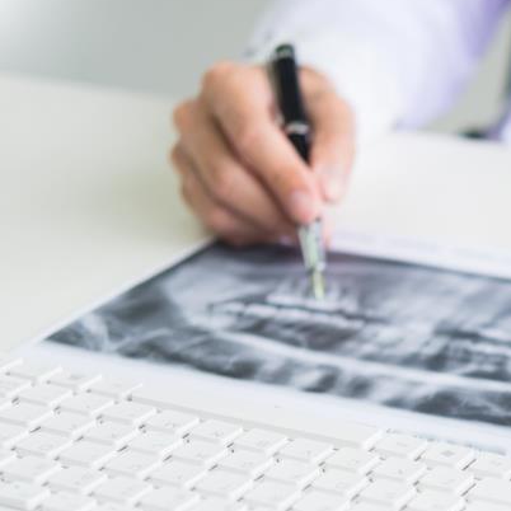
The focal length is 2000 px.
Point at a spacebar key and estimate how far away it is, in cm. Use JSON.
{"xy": [265, 418], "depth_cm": 66.2}
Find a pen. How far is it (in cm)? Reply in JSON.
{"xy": [301, 146], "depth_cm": 91.7}
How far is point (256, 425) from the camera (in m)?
0.660
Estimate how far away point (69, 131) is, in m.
1.051
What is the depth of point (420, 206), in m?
0.939
